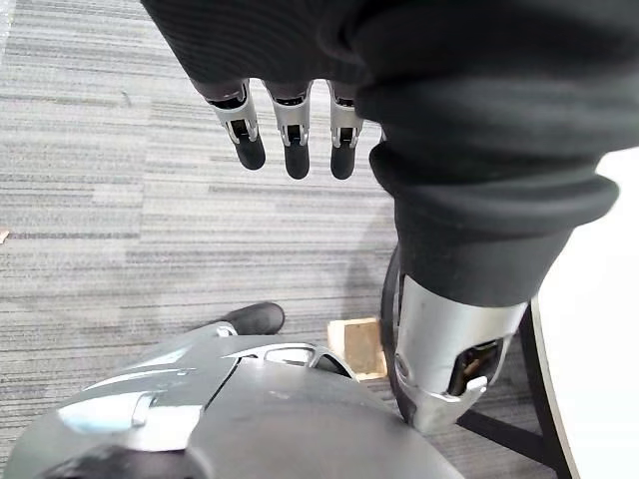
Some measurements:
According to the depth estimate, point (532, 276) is 6 centimeters from the camera.
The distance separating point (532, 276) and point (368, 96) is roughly 5 centimeters.
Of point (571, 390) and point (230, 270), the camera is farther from point (230, 270).
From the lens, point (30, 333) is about 49 centimeters away.
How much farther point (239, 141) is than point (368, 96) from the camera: 10 centimeters.
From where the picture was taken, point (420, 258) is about 7 centimeters away.
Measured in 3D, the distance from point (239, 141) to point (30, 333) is 59 centimeters.
